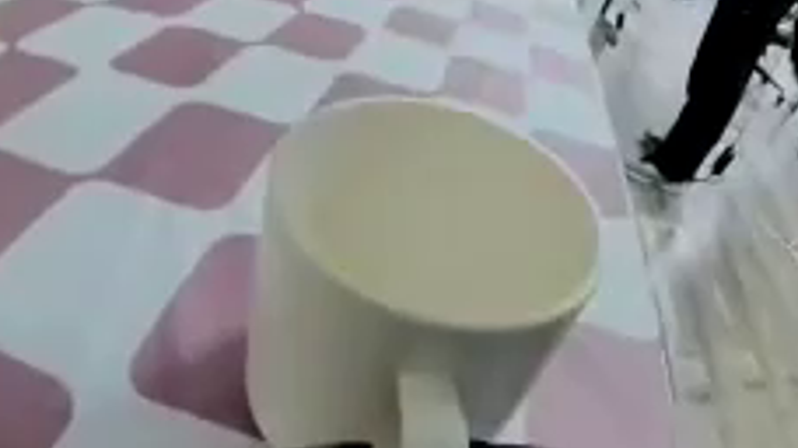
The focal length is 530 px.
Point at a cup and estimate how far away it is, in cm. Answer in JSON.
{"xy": [435, 355], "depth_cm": 12.1}
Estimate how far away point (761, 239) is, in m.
1.889
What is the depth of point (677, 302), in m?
1.474
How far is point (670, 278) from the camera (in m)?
1.561
